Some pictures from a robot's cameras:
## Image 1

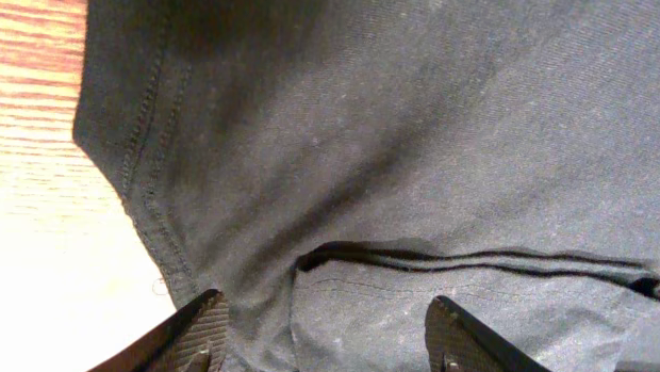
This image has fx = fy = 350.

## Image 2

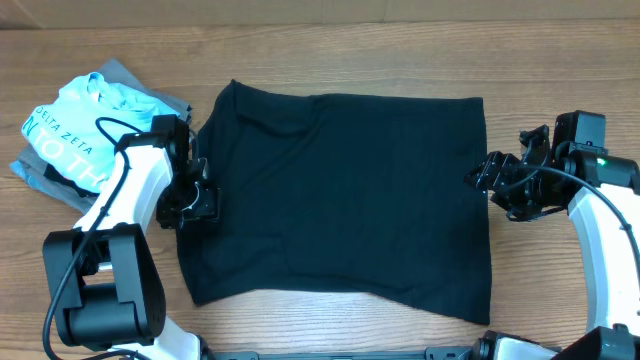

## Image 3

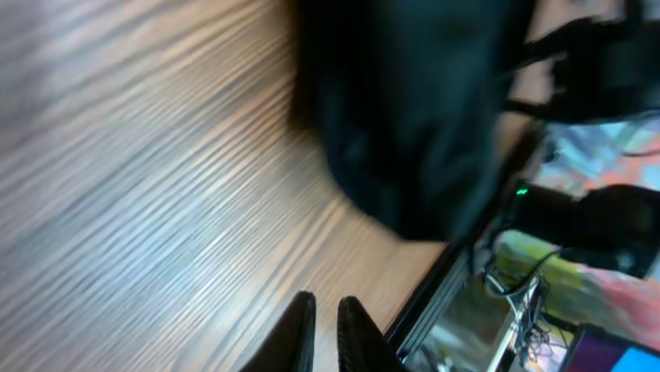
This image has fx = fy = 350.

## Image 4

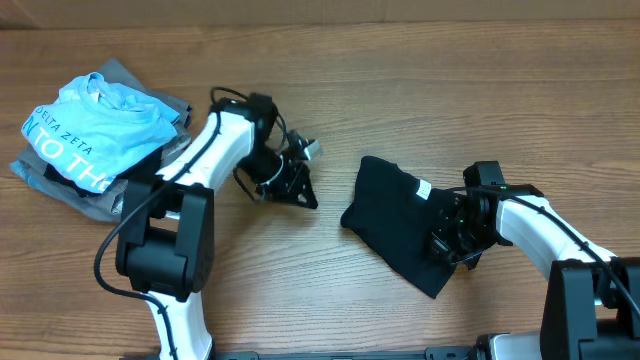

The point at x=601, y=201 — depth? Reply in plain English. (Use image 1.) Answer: Measured from the camera, the point at x=601, y=201 is 130 mm away.
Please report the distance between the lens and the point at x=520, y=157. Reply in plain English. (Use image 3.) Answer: The point at x=520, y=157 sits 429 mm from the camera.
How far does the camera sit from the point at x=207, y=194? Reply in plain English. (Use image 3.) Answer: The depth of the point at x=207, y=194 is 143 mm.
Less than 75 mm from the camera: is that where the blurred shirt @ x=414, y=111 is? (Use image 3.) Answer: No
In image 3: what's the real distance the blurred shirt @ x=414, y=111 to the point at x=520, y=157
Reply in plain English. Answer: Going straight from the blurred shirt @ x=414, y=111 to the point at x=520, y=157 covers 334 mm.
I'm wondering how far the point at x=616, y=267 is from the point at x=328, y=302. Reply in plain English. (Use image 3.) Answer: In the real scene, the point at x=328, y=302 and the point at x=616, y=267 are separated by 288 mm, point to point.
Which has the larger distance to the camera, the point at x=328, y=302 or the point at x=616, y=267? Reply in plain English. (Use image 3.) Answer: Checking the point at x=328, y=302 against the point at x=616, y=267, the farther from the camera turns out to be the point at x=616, y=267.
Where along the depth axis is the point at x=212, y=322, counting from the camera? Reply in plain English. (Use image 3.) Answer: The distance from the camera to the point at x=212, y=322 is 169 mm.
